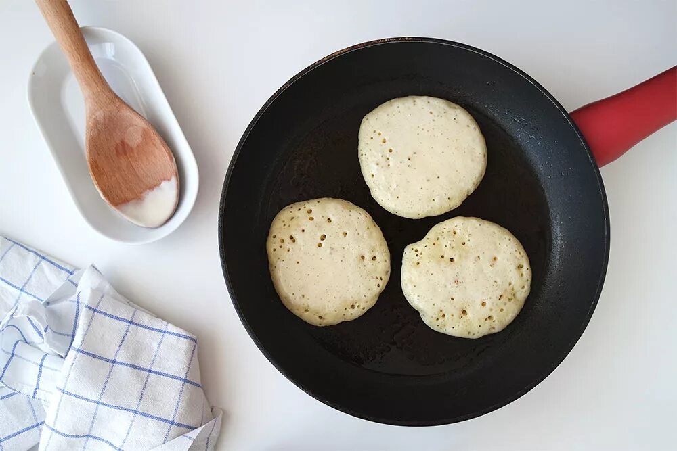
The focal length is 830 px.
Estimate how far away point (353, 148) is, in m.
0.580
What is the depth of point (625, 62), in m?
0.594
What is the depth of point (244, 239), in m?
0.569
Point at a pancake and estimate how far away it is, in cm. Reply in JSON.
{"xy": [327, 259], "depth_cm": 56.3}
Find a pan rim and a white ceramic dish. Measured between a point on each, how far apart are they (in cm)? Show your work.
Pan rim: at (586, 315), depth ~ 55.2 cm
White ceramic dish: at (69, 126), depth ~ 58.6 cm
Difference across the image ~ 37.7 cm
Depth difference = 58.6 - 55.2 = 3.4 cm
Total distance = sqrt(difference across the image**2 + depth difference**2) = sqrt(37.7**2 + 3.4**2) = 37.9 cm
